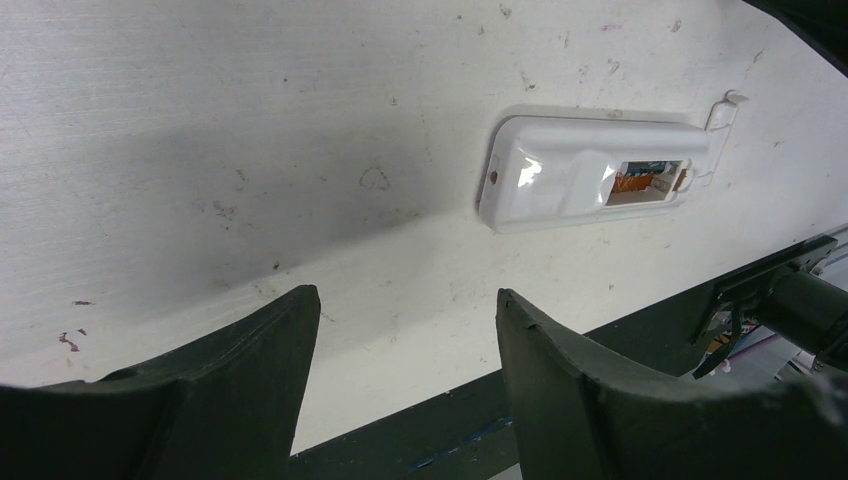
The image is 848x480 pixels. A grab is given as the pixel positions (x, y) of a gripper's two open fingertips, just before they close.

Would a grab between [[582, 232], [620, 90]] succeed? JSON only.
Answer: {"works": true}

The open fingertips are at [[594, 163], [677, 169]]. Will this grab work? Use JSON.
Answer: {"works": false, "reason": "finger_hits_object"}

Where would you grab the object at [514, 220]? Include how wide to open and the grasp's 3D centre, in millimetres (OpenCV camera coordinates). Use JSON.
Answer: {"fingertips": [[572, 231], [621, 93]], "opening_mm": 70, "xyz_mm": [83, -37, 207]}

